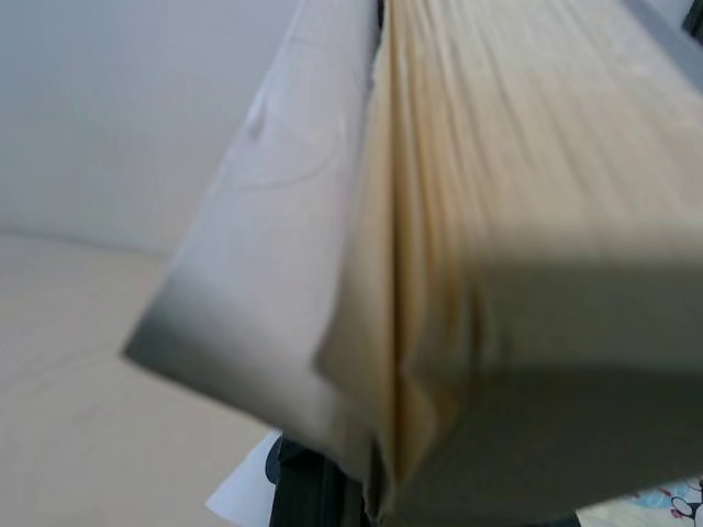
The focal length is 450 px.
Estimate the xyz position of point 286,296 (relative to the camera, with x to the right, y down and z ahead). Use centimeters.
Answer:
(-1.2, 0.7, 8.2)

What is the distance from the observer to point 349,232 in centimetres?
9.7

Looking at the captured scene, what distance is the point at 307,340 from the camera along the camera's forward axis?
7.6 centimetres

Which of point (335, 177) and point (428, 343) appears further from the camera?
point (335, 177)

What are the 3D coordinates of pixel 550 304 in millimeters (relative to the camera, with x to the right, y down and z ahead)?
(42, 10, 93)

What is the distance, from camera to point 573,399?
3.04 inches

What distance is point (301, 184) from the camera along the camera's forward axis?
0.352 ft

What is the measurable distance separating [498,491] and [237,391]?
4.6 centimetres

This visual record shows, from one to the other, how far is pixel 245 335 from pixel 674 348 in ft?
0.267

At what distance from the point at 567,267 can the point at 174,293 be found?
3.34 inches

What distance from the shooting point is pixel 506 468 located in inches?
2.92

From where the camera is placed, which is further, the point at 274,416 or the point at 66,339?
the point at 66,339

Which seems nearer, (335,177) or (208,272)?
(208,272)

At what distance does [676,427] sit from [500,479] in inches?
1.31

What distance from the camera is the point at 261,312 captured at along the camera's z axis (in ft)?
0.254

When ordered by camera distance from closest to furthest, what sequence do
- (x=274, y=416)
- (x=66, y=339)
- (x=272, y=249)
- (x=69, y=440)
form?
(x=274, y=416) → (x=272, y=249) → (x=69, y=440) → (x=66, y=339)

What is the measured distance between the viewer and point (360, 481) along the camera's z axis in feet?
0.210

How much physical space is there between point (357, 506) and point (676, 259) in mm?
101

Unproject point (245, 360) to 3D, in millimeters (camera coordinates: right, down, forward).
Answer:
(-16, 16, 70)

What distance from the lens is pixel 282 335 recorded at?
75 mm

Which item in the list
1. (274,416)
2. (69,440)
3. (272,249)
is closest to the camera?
(274,416)

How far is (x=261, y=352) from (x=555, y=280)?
2.63 inches

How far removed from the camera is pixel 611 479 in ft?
0.256
